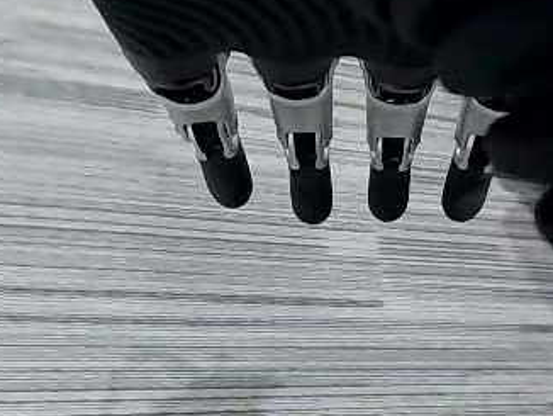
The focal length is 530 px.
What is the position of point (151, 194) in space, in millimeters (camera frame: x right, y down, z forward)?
(-136, -12, 626)

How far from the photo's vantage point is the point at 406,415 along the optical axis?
0.545 metres

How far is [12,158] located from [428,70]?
0.570 metres

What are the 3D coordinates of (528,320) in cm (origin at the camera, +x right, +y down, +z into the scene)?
(32.7, 14.2, 64.6)

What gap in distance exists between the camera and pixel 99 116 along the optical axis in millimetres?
663

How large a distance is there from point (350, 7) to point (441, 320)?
23.31 inches

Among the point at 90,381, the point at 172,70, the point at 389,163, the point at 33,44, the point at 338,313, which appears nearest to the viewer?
the point at 172,70

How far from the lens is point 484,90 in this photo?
6.7 cm

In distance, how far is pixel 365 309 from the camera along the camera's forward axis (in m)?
0.604

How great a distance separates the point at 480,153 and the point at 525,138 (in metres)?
0.097

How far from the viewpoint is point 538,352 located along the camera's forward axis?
0.623m

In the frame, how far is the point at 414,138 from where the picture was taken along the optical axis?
0.171 meters

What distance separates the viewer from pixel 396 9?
68mm

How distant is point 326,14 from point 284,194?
1.894ft

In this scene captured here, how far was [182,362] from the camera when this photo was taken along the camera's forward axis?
0.536 metres

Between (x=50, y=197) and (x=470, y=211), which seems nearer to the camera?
(x=470, y=211)

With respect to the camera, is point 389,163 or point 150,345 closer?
point 389,163

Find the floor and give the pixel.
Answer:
[41,304]
